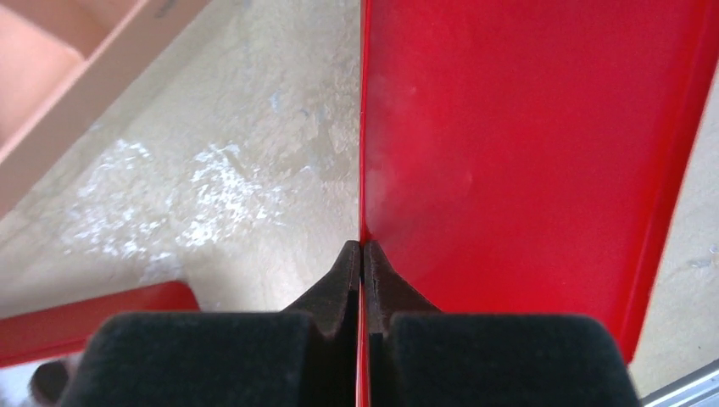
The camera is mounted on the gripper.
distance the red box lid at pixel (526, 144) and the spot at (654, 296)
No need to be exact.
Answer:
16 cm.
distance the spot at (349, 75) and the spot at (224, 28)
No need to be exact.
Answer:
7 cm.
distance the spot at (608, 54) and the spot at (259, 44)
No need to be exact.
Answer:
18 cm.
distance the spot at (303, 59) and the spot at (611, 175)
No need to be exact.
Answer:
18 cm.
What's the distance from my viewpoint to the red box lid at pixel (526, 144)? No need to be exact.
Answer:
19 cm.
